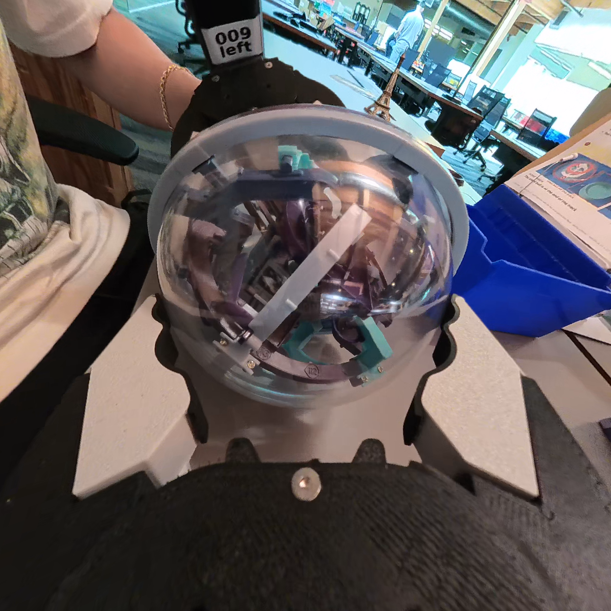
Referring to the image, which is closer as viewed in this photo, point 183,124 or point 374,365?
point 374,365

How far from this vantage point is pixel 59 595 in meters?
0.039

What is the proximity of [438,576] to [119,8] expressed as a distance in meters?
5.726

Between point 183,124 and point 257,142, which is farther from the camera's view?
point 183,124

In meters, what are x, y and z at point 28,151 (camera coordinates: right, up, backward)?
(-0.258, 0.143, -0.239)

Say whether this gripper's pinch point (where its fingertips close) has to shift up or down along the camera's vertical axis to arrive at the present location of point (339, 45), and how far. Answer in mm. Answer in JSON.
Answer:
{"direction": "up", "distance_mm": 4825}

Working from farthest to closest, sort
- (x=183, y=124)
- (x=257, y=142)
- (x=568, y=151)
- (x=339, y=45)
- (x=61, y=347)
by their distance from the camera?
(x=339, y=45) → (x=568, y=151) → (x=61, y=347) → (x=183, y=124) → (x=257, y=142)

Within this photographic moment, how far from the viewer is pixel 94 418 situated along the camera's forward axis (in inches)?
2.56

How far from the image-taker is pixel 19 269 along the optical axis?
0.232m

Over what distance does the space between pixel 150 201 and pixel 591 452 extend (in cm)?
43.3

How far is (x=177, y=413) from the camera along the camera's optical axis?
0.066 metres

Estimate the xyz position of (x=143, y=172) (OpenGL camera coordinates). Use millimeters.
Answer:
(-936, 767, -1482)

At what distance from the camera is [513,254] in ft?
1.366

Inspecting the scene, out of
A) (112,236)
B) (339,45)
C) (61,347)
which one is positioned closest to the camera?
(61,347)

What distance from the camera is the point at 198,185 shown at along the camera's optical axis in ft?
0.319

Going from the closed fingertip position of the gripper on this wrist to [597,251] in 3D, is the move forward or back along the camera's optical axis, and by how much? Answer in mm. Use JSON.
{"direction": "forward", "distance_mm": 184}

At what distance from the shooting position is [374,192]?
9.5 cm

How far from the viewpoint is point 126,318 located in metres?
0.259

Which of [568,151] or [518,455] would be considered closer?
[518,455]

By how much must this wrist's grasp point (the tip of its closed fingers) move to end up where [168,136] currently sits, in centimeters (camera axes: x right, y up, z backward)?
(-100.0, 122.2, -171.8)

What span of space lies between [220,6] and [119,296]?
0.826ft

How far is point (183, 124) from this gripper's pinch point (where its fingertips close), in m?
0.147

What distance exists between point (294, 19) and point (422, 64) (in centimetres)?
348.5

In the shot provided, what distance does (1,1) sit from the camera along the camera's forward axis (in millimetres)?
236

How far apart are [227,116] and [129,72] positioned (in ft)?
0.673

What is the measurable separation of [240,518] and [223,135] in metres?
0.108

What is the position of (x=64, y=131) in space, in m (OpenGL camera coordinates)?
(-0.340, 0.245, -0.361)
